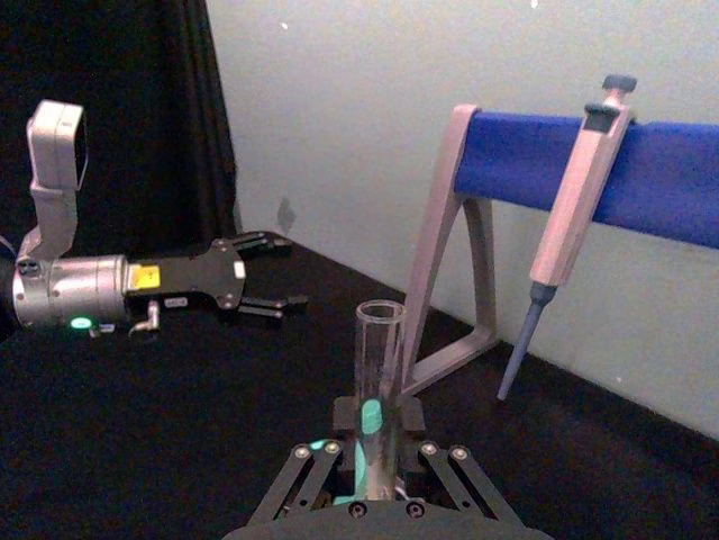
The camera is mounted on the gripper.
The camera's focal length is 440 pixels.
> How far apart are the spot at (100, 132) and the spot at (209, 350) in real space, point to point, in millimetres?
595
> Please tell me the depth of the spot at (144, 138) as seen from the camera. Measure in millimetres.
910
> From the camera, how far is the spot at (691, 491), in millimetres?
338
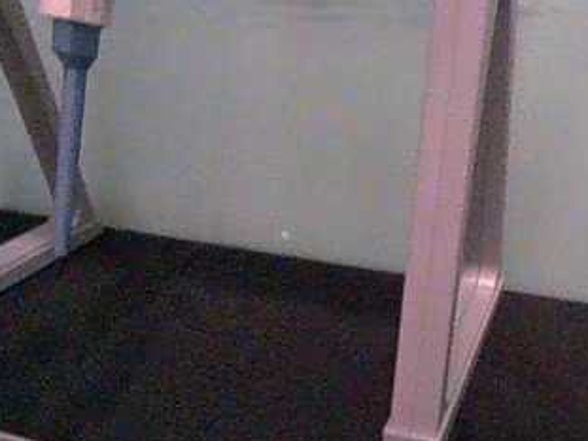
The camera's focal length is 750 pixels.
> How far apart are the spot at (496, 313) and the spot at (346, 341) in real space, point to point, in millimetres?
93
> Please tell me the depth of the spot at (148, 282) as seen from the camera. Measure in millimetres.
473
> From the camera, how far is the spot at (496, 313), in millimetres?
423
